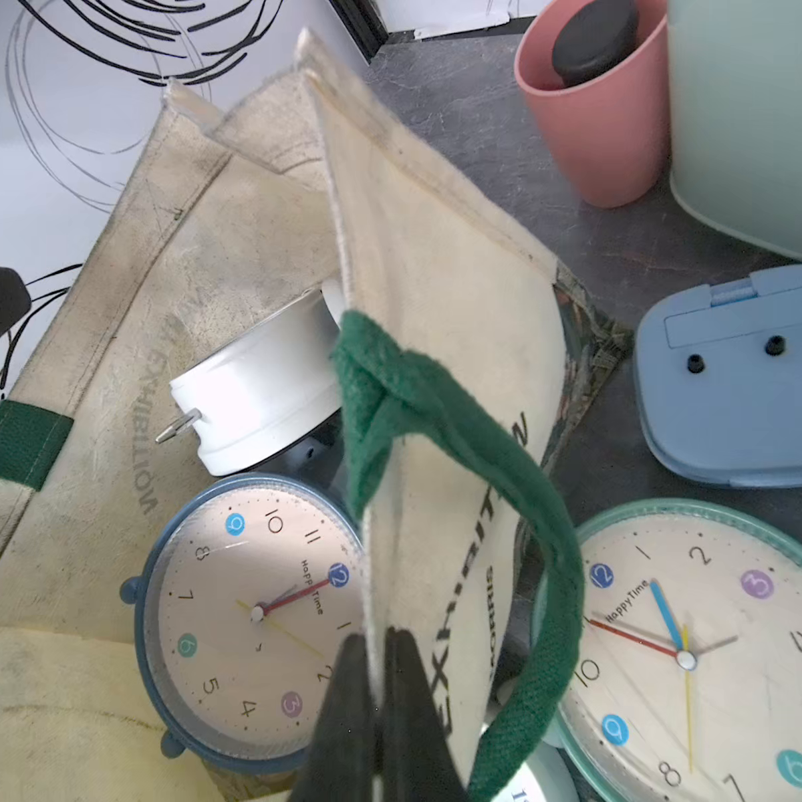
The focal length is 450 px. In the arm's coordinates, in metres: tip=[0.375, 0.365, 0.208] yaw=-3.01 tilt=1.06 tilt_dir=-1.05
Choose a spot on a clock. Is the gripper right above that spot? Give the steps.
Clock: pixel (243, 597)
Going straight down, the gripper lands at: (439, 654)
Offset right in the picture ≈ -0.124 m
Offset up in the picture ≈ 0.020 m
Picture right, in the arm's axes = (cos(yaw), sin(yaw)) = (cos(-3.01), sin(-3.01)) = (-0.991, -0.131)
Picture up, in the arm's axes = (-sin(yaw), cos(yaw)) = (0.131, -0.991)
Move = offset right × picture right + offset up × picture up = -0.124 × (-0.991, -0.131) + 0.020 × (0.131, -0.991) = (0.126, -0.004) m
Target = tip + move = (0.375, 0.365) + (0.126, -0.004) = (0.501, 0.361) m
Distance to move = √(0.126² + (-0.004)²) = 0.126 m
Lined up (within 0.02 m)? 0.126 ≥ 0.02, so no
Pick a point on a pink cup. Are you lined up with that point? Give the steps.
Pink cup: pixel (604, 121)
Going straight down, the gripper lands at: (439, 654)
Offset right in the picture ≈ 0.075 m
Offset up in the picture ≈ 0.234 m
Picture right, in the arm's axes = (cos(yaw), sin(yaw)) = (cos(-3.01), sin(-3.01)) = (-0.991, -0.131)
Picture up, in the arm's axes = (-sin(yaw), cos(yaw)) = (0.131, -0.991)
Move = offset right × picture right + offset up × picture up = 0.075 × (-0.991, -0.131) + 0.234 × (0.131, -0.991) = (-0.044, -0.242) m
Target = tip + move = (0.375, 0.365) + (-0.044, -0.242) = (0.331, 0.123) m
Distance to move = √((-0.044)² + (-0.242)²) = 0.246 m
Lined up (within 0.02 m)? 0.246 ≥ 0.02, so no
